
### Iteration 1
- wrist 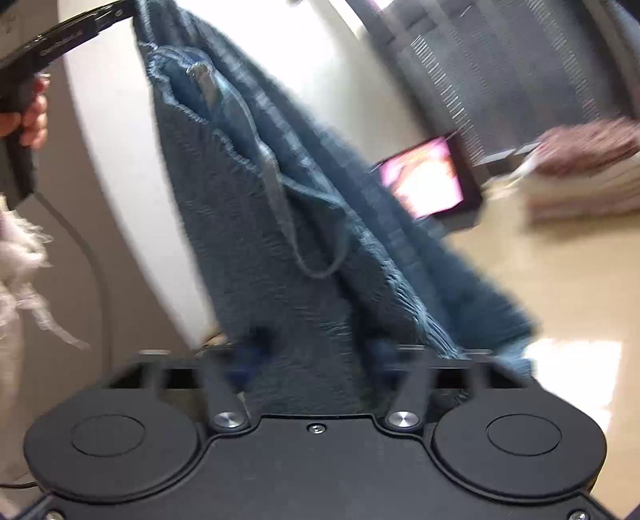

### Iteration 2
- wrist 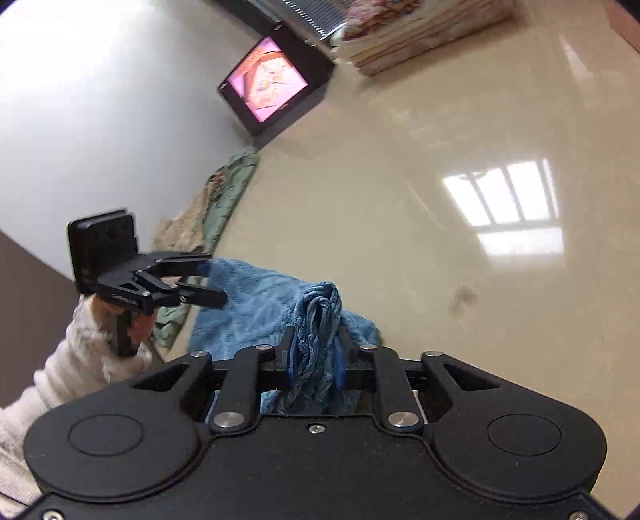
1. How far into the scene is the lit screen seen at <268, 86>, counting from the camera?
63.7 cm.
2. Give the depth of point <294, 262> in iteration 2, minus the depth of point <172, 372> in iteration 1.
21.4 cm.
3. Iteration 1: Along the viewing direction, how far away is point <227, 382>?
7.1 cm.
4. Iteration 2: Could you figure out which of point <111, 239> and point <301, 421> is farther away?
Point <111, 239>.
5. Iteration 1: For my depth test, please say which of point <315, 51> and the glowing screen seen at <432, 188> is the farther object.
Point <315, 51>.
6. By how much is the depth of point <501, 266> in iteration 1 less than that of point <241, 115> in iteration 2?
37.5 cm.
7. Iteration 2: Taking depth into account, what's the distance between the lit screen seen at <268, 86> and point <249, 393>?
73.8 cm.
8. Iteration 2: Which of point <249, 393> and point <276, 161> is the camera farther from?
Point <276, 161>.
